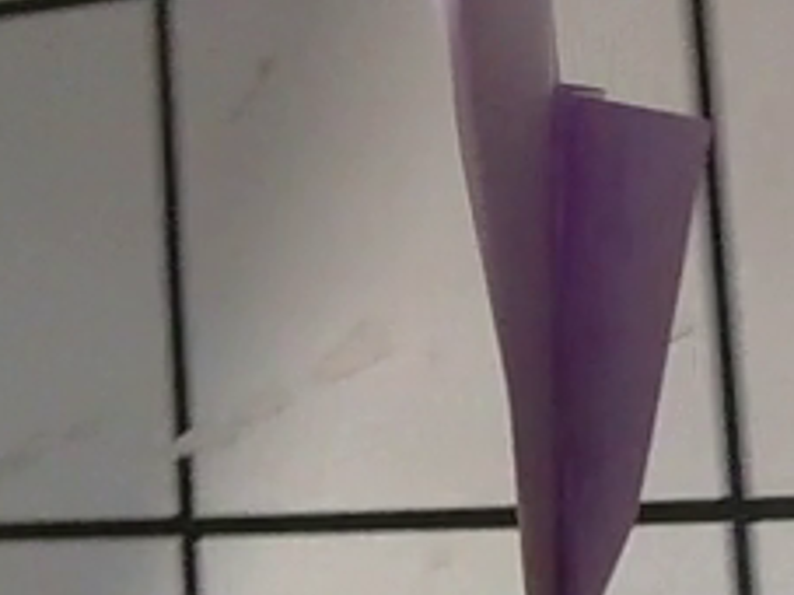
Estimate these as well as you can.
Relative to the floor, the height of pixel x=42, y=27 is 0 cm.
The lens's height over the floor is 23 cm.
